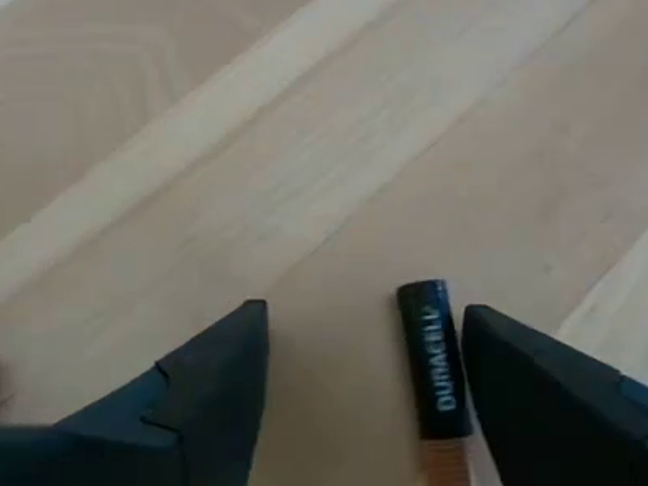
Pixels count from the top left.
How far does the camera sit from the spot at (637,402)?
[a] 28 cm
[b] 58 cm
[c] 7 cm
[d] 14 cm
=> c
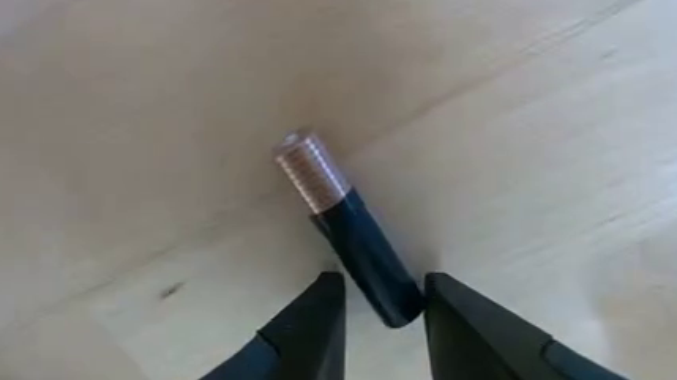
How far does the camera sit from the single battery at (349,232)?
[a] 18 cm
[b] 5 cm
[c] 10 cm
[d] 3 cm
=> c
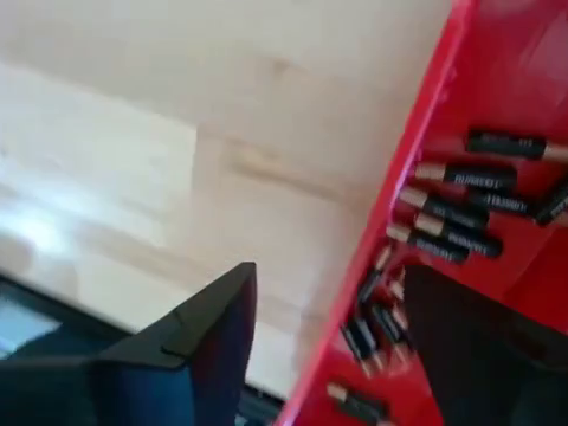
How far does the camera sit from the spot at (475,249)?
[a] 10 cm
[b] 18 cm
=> b
